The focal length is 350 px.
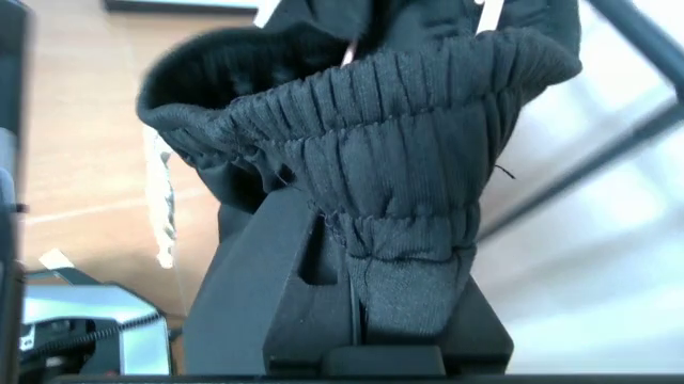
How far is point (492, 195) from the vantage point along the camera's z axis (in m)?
0.998
